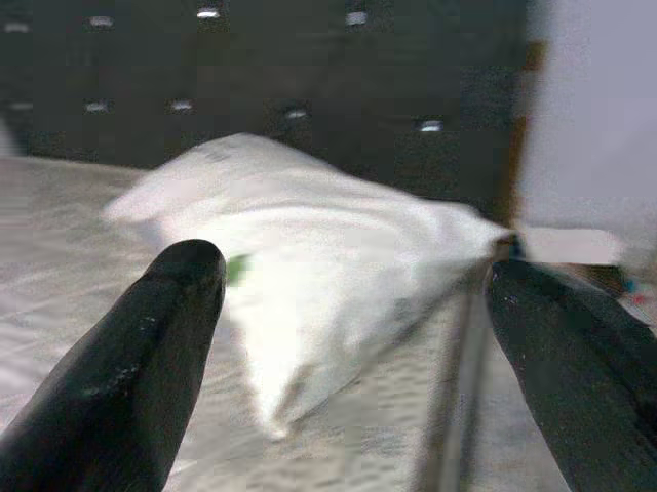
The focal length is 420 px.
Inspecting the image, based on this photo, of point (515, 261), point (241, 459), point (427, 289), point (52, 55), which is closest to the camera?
point (515, 261)

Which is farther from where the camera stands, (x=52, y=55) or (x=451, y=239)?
(x=52, y=55)

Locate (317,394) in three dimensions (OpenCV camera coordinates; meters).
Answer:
(-0.014, 0.164, 0.461)

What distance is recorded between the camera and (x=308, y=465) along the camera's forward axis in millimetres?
424

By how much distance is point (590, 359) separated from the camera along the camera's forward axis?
0.220ft

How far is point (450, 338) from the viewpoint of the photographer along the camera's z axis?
1.833 ft

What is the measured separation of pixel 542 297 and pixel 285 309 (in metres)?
0.392

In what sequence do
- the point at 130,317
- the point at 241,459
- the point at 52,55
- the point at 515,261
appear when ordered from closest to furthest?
the point at 130,317 → the point at 515,261 → the point at 241,459 → the point at 52,55

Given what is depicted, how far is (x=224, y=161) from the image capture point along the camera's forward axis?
27.14 inches

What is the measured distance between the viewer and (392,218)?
0.545 meters

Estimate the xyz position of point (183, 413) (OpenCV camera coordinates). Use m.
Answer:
(-0.028, 0.032, 0.079)

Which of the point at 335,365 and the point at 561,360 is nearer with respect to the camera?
the point at 561,360

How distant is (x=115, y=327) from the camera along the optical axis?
0.066 meters

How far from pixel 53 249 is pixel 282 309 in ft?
1.977

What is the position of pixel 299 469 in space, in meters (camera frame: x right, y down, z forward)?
(-0.032, 0.228, 0.422)

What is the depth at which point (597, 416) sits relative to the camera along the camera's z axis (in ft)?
0.216

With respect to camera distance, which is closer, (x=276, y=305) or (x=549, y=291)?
(x=549, y=291)

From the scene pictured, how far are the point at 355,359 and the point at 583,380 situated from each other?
1.397 ft

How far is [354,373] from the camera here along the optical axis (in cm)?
49.4

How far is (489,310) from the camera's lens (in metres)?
0.105

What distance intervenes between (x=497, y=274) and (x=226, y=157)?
0.660 meters

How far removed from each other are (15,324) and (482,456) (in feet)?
2.753

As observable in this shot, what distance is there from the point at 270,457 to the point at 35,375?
0.350m
